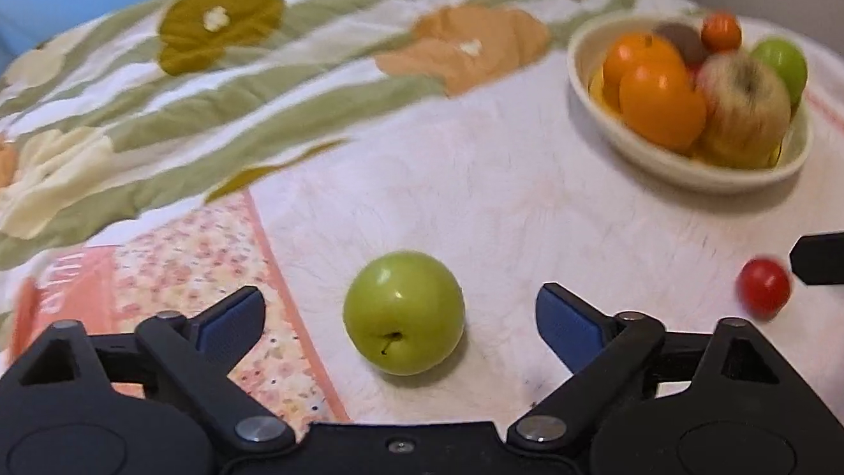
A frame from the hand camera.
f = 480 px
Which direction should a lid resting on the green apple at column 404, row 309 be shifted in the image to cover the red fruit at column 762, row 283 instead, left or right? Answer: right
Where would the red fruit at column 762, row 283 land, bottom or top, once the image is given a quarter-turn clockwise? Answer: bottom
